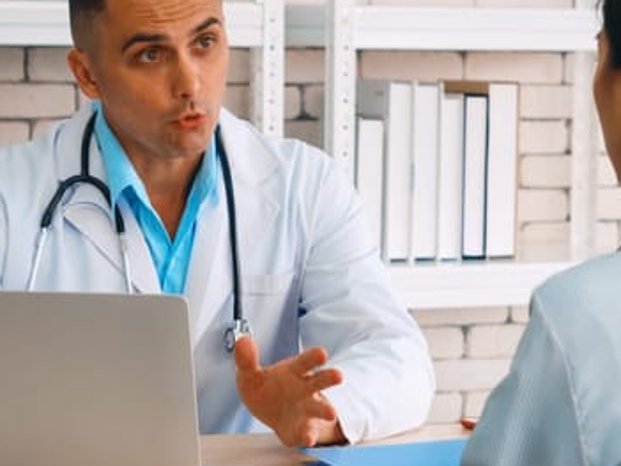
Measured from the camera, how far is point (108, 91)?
228 cm

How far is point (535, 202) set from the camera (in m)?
3.44

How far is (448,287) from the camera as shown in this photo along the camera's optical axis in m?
2.97

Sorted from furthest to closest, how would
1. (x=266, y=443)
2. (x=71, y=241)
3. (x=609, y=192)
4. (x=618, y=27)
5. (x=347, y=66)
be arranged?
1. (x=609, y=192)
2. (x=347, y=66)
3. (x=71, y=241)
4. (x=266, y=443)
5. (x=618, y=27)

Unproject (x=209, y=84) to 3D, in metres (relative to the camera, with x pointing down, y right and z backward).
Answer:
(-0.22, -0.15, -2.22)

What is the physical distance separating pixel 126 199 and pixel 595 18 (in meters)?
1.21

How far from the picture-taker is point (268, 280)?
7.52 ft

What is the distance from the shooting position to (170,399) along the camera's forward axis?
5.09 ft

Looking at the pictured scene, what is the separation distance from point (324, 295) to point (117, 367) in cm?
76

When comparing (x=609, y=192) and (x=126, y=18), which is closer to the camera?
(x=126, y=18)

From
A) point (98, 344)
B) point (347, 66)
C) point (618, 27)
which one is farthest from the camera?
point (347, 66)

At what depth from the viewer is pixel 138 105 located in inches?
88.1

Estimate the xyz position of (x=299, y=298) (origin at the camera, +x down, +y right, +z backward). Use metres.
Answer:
(0.10, -0.02, -2.35)

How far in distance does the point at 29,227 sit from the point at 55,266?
0.07m

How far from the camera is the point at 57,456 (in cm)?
160

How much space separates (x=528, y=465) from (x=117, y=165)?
1205mm

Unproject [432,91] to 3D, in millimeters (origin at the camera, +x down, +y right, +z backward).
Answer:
(-277, 239, -2938)

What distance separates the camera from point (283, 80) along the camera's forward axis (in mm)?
3133

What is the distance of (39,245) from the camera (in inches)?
86.9

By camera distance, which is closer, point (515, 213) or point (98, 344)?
point (98, 344)

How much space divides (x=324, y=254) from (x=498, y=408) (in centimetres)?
116

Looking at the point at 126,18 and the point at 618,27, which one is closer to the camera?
the point at 618,27

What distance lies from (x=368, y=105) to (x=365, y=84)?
0.14 ft
